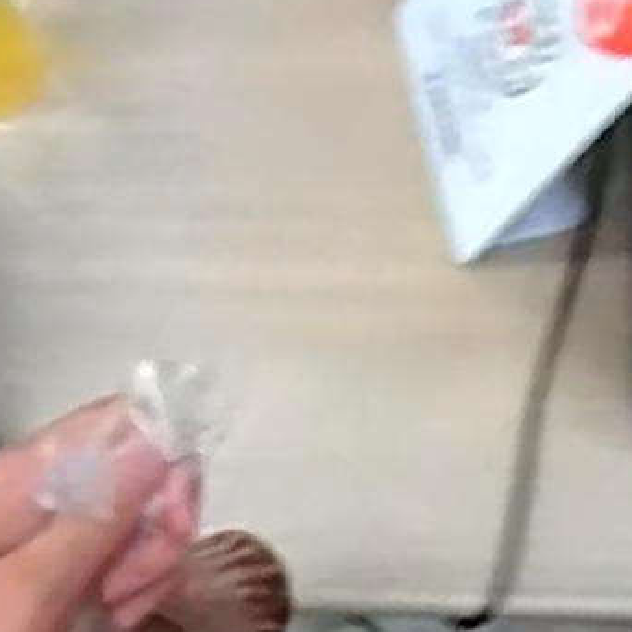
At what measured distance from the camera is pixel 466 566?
0.586 meters

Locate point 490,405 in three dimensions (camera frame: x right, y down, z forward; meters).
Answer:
(0.082, 0.042, 0.615)

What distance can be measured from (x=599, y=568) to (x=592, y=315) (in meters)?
0.116

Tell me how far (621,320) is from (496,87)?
0.129 metres

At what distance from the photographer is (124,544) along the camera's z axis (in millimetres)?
386

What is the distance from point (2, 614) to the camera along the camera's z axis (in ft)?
1.181

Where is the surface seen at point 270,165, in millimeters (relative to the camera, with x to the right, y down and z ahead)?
(-24, -81, 697)

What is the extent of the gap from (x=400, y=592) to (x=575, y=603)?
7.8 cm

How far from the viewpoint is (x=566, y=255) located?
633 mm

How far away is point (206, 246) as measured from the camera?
69.0 centimetres

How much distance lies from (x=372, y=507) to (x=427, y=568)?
37 millimetres

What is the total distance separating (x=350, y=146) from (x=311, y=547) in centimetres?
21.8

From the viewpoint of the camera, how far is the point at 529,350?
2.034 feet

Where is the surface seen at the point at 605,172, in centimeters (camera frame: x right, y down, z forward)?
(14.6, -7.1, 64.3)

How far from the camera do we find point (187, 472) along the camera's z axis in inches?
15.43

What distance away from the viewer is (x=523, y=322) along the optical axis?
24.74 inches

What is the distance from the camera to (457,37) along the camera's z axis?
615mm

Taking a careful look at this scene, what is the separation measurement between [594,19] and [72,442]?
0.268 metres
